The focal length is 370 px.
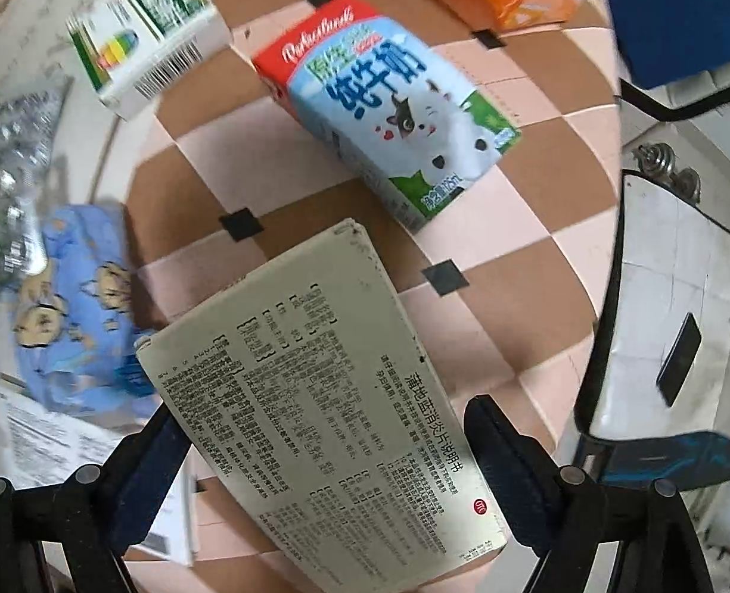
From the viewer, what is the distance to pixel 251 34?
0.132m

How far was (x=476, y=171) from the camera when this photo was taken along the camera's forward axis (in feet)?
0.354

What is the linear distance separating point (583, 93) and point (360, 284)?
0.160 metres

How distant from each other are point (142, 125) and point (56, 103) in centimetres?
7.6

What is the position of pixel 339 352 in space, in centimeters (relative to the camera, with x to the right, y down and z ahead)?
(-0.6, 1.3, 8.6)

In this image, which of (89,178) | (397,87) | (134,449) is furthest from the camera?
(89,178)

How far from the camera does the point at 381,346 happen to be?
0.284 feet

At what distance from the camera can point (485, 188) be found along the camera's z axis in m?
0.138

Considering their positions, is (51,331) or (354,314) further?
(51,331)

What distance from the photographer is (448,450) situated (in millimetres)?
93

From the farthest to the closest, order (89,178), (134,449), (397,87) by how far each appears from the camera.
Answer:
(89,178)
(397,87)
(134,449)

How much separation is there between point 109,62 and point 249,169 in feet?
0.304

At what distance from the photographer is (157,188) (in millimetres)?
133

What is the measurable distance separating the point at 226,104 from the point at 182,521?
195mm

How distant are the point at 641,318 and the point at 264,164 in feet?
1.983

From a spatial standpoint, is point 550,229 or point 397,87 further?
point 550,229

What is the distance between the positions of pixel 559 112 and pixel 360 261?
134mm

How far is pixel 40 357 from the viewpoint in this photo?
111mm

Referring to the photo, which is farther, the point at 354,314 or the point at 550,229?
the point at 550,229

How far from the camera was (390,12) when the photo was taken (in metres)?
0.134

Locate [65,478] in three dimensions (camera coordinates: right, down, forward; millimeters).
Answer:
(-165, 105, 134)

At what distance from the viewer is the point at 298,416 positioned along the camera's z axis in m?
0.087

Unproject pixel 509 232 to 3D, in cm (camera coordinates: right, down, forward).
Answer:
(5.9, -2.6, 13.9)
